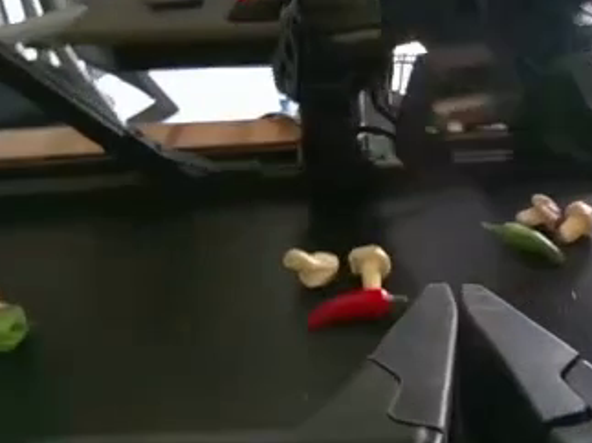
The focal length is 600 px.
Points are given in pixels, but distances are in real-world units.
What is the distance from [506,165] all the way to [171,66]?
502 mm

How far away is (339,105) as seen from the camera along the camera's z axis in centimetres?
47.8

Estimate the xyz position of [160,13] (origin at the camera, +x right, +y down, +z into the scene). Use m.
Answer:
(-0.188, -0.298, 0.885)

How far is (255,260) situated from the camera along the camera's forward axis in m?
0.451

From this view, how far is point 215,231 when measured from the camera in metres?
0.493

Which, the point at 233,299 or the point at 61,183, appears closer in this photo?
the point at 233,299

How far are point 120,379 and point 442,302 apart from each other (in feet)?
1.003

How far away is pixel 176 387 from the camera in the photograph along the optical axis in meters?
0.350

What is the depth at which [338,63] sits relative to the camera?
0.447 metres

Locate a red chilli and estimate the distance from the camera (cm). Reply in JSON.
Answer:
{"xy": [356, 308], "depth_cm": 37.3}

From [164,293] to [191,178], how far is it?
0.442 ft

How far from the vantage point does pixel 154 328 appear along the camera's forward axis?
0.396 metres

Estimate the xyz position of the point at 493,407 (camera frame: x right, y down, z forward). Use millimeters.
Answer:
(26, 24, 74)

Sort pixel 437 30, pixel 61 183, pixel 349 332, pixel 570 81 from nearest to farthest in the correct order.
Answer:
pixel 570 81 → pixel 437 30 → pixel 349 332 → pixel 61 183

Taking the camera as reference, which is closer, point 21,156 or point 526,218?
point 526,218

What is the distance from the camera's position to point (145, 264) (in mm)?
461

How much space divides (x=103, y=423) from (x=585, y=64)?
0.304m

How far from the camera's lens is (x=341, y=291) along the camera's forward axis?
0.406 meters
